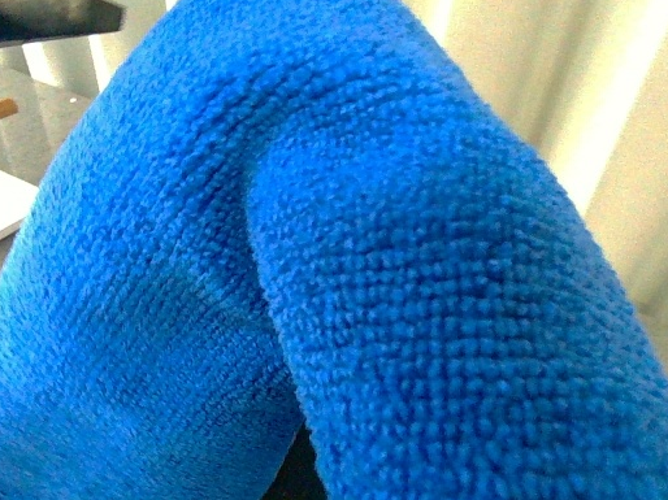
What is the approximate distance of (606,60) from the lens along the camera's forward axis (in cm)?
40.8

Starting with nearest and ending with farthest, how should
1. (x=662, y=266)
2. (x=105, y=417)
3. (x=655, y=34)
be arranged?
1. (x=105, y=417)
2. (x=655, y=34)
3. (x=662, y=266)

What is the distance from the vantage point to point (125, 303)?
0.076 meters

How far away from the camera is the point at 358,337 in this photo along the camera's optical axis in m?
0.060

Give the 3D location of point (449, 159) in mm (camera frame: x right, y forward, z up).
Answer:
(13, 61, 11)

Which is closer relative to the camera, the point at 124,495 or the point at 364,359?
the point at 364,359

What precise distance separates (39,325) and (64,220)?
0.019 metres

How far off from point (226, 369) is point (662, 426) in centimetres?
5.9

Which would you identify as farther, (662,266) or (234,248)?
(662,266)

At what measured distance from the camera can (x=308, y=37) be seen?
67mm

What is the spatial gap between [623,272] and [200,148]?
20.95 inches

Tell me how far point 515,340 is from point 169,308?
0.158ft

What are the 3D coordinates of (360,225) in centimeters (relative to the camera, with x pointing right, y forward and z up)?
(0.3, 6.0, 0.3)

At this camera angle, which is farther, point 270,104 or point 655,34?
point 655,34

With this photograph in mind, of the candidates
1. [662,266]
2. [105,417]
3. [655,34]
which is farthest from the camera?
[662,266]

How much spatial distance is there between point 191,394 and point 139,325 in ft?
0.049

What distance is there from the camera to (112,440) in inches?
3.58

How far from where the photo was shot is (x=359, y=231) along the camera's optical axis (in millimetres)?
60

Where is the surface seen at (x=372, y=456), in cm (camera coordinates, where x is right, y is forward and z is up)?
(0.4, 5.8, -2.3)

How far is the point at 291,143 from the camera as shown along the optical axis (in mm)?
65

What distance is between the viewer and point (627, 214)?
1.525ft

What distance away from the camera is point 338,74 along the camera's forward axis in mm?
64

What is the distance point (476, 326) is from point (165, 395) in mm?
53
